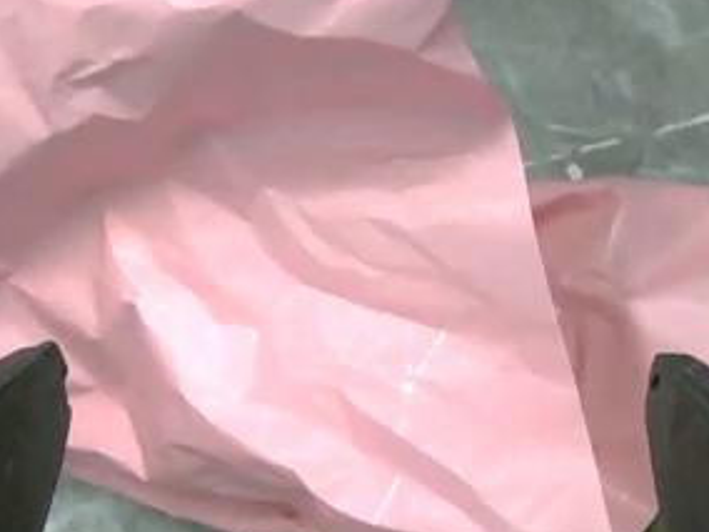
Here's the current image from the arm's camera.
| estimated depth of the spot at (520, 465) | 303 mm |
| estimated depth of the spot at (547, 113) | 440 mm |
| estimated depth of the spot at (178, 410) | 344 mm |
| estimated depth of the spot at (245, 510) | 378 mm |
| estimated depth of the spot at (340, 243) | 337 mm |
| estimated depth of the spot at (158, 328) | 347 mm |
| the spot at (547, 113) to the spot at (520, 465) straight line | 184 mm |
| the spot at (71, 505) camera depth | 430 mm |
